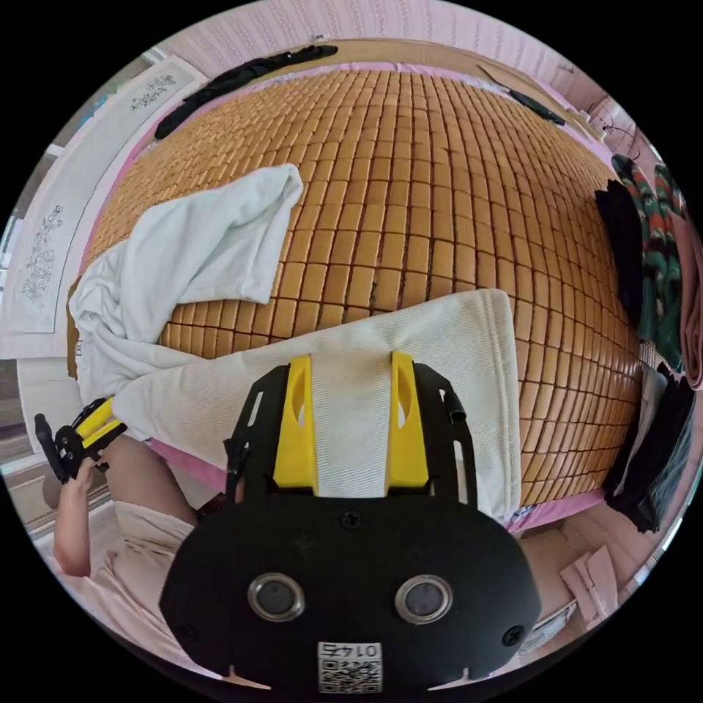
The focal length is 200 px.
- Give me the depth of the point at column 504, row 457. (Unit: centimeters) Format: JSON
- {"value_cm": 12.9}
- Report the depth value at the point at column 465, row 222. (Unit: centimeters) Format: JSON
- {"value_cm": 14.5}
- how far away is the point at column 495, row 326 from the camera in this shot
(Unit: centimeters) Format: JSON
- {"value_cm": 13.2}
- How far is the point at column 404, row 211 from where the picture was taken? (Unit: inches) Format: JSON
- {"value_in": 6.0}
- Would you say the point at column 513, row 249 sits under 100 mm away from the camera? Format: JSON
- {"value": false}
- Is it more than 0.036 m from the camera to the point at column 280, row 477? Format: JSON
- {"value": true}
